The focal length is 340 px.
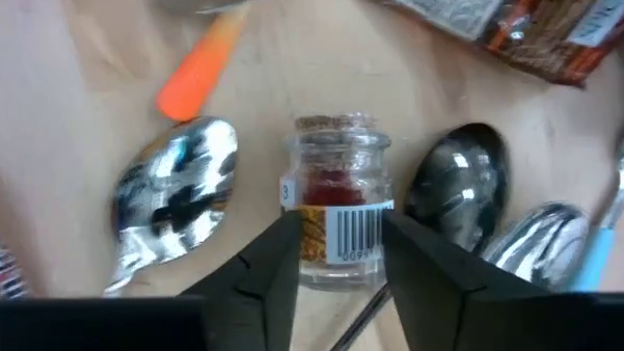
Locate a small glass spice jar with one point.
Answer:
(335, 211)

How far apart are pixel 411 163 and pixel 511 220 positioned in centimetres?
5.3

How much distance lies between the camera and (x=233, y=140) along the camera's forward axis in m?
0.138

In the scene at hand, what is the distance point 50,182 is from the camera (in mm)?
135

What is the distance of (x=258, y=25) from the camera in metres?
0.136

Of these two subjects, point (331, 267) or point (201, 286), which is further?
point (331, 267)

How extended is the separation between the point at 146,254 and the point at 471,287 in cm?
11.5

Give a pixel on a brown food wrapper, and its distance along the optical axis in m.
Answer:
(524, 17), 0.123 m

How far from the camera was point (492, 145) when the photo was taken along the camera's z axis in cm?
13.7

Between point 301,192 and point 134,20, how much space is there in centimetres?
9.8

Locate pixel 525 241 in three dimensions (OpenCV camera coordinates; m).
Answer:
(0.084, 0.026, 0.131)

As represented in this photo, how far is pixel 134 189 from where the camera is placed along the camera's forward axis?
0.418ft

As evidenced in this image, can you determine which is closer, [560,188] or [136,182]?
[136,182]

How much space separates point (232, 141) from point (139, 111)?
0.127 ft

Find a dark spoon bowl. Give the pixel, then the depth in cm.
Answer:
(457,194), 13.2 cm

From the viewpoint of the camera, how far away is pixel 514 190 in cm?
14.9

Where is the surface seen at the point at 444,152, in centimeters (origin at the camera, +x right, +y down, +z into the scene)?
(5.3, -0.9, 13.4)

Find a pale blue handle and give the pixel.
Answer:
[593,245]

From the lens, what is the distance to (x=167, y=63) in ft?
0.441

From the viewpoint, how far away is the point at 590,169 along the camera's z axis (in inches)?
5.91

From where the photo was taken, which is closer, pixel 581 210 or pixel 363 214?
pixel 363 214

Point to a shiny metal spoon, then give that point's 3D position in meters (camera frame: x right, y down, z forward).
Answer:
(177, 194), at (-0.051, 0.007, 0.129)
